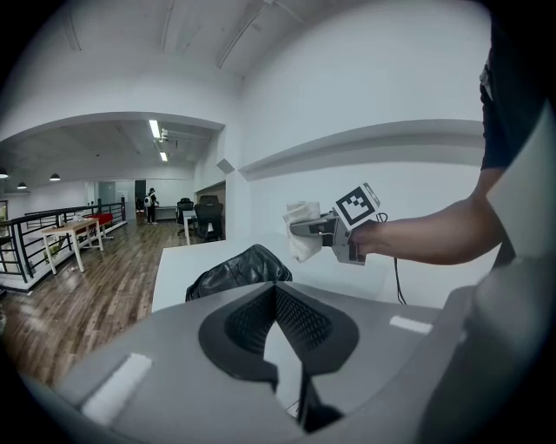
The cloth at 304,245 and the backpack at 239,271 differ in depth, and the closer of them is the cloth.
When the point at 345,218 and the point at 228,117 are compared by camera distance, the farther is the point at 228,117.
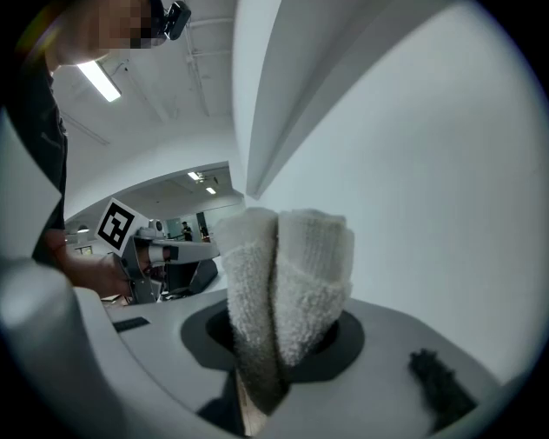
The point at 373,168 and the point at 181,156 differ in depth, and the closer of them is the point at 373,168.
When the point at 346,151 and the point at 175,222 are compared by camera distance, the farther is the point at 175,222.
